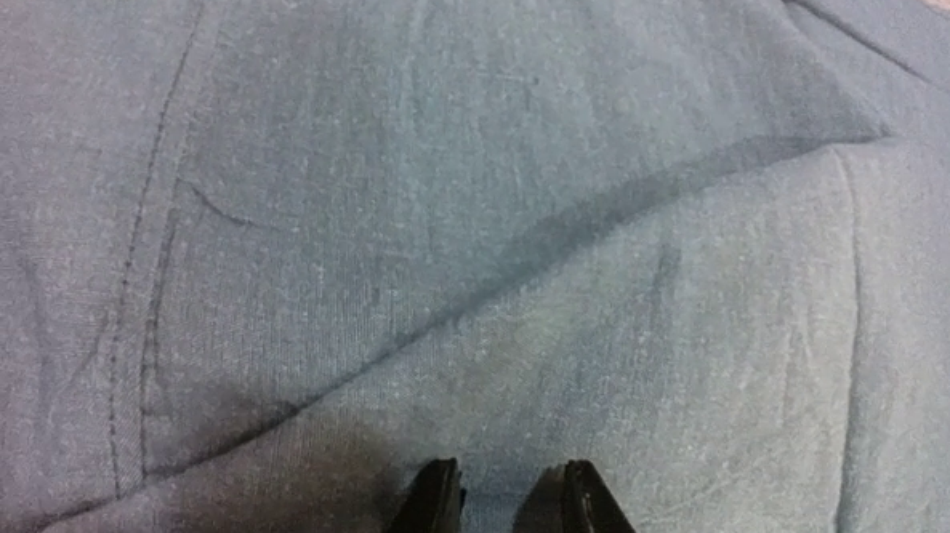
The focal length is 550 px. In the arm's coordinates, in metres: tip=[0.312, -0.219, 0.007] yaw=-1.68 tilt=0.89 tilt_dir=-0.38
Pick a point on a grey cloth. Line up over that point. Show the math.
Grey cloth: at (422, 144)
Spot straight below the gripper: (504, 485)
Error right in the picture: about -0.019 m
Error up in the picture: about 0.073 m
Picture right, in the arm's axes = (cos(yaw), sin(yaw)) = (cos(-1.68), sin(-1.68)) = (-0.109, -0.994)
Picture up, in the arm's axes = (-sin(yaw), cos(yaw)) = (0.994, -0.109)
Move = error right * picture right + error up * picture up = -0.019 * (-0.109, -0.994) + 0.073 * (0.994, -0.109) = (0.075, 0.011) m
New position = tip + move = (0.312, -0.219) + (0.075, 0.011) = (0.387, -0.208) m
Length of the move = sqrt(0.075^2 + 0.011^2) = 0.076 m
Already lined up (within 0.02 m)? 0.076 >= 0.02, so no
